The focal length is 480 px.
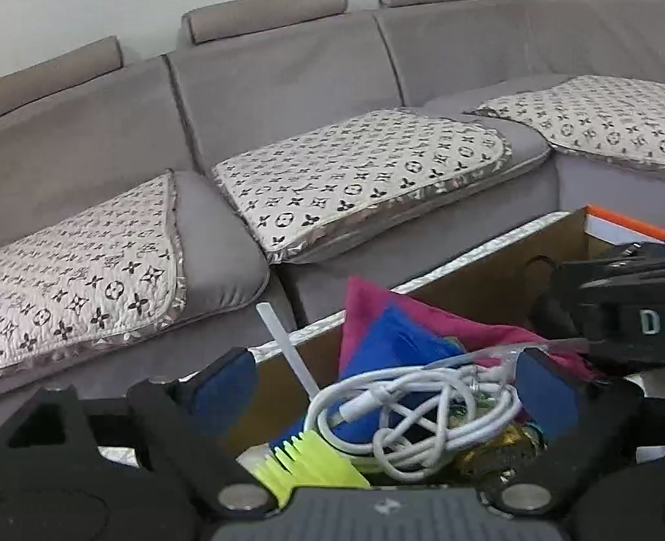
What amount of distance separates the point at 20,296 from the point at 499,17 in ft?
6.259

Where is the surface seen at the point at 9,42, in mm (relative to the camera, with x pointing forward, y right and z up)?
(1125, -1023, 665)

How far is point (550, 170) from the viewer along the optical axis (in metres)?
1.095

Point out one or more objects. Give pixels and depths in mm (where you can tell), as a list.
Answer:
- coiled white cable (423, 418)
- blue cloth (404, 340): 212 mm
- yellow comb (308, 455): 151 mm
- pink cloth (372, 304): 239 mm

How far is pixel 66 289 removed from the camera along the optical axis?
0.748m

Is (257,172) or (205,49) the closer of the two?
(257,172)

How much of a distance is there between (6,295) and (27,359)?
22.4 centimetres

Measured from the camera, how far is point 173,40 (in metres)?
1.367

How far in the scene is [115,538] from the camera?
0.053 meters

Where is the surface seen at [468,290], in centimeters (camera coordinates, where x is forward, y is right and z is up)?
(27.0, 7.7, -1.2)

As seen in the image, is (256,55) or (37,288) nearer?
(37,288)

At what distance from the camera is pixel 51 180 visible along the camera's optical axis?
4.076ft

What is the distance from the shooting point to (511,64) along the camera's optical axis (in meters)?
1.756

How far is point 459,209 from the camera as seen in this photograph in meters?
0.990

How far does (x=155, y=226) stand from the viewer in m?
0.918

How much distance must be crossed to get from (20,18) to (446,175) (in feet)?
4.440

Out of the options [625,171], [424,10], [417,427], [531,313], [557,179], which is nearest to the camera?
[417,427]

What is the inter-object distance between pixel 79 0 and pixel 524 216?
57.12 inches
